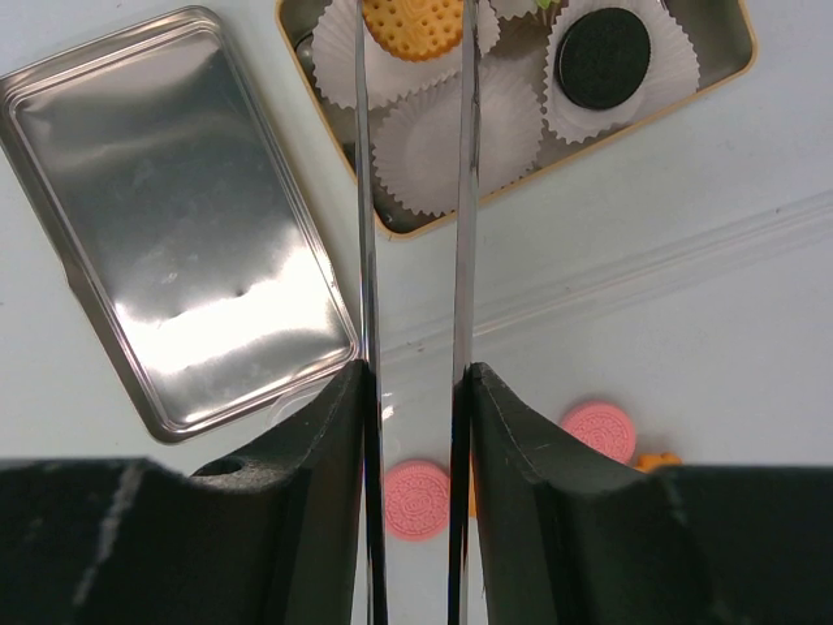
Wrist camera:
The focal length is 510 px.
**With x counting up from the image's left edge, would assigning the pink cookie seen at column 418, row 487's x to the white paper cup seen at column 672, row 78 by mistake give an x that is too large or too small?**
Too small

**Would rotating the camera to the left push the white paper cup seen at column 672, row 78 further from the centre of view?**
Yes

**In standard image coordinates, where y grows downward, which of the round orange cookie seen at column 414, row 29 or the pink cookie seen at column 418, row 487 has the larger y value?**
The pink cookie

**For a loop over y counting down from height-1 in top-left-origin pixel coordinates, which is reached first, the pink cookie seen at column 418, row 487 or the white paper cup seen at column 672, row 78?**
The pink cookie

